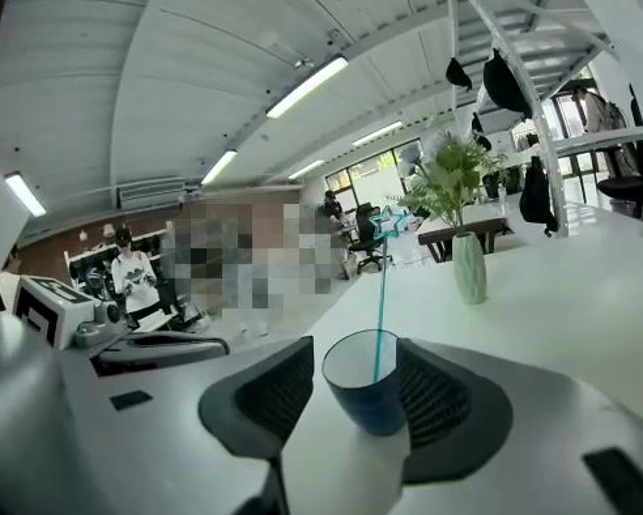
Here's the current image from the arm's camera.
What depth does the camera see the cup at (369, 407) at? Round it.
approximately 14 centimeters
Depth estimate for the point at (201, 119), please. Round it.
approximately 245 centimeters
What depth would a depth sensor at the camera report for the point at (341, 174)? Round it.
approximately 465 centimeters
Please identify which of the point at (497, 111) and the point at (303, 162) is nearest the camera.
the point at (497, 111)
